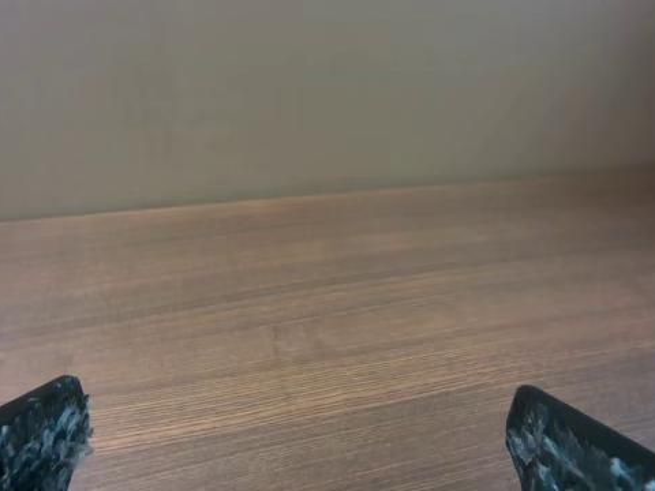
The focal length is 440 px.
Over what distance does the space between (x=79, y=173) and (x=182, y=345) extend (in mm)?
327

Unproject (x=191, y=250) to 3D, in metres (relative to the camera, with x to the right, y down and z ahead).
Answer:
(-0.154, 0.006, 0.494)

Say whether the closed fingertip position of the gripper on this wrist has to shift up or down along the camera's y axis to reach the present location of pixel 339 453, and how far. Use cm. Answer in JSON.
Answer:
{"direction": "down", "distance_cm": 9.8}

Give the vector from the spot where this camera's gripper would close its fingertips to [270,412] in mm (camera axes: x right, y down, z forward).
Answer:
(-34, 82, 210)

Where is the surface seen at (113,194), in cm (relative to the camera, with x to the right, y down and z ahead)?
(-28.6, -6.8, 57.7)

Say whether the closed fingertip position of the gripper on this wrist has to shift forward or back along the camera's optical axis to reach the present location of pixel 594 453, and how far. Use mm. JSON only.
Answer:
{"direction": "back", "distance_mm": 24}

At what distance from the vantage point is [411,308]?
416 mm

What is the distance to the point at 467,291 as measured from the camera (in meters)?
0.445

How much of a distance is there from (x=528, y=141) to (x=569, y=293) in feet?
1.203

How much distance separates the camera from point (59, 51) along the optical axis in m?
0.481

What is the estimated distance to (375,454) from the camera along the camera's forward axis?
0.920ft

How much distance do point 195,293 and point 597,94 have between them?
0.699 metres

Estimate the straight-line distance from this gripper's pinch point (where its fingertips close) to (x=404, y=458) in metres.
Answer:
0.217

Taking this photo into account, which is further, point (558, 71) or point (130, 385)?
point (558, 71)

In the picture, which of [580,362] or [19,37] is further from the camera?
[19,37]

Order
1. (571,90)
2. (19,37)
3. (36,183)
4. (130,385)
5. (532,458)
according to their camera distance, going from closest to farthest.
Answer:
(532,458) < (130,385) < (19,37) < (36,183) < (571,90)

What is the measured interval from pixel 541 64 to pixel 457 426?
58.5 cm

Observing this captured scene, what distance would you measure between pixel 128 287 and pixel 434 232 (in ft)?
1.176

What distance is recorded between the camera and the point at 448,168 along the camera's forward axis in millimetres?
714

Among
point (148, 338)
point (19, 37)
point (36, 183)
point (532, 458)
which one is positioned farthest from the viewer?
point (36, 183)

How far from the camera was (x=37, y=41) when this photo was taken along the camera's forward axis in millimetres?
470

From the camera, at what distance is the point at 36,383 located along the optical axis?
0.315m

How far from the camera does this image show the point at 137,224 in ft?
1.795

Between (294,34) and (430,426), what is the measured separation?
471 millimetres

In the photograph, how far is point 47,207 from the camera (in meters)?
0.560

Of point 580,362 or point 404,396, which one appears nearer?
point 404,396

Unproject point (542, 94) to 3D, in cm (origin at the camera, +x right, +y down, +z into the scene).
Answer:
(33.0, -23.3, 69.8)
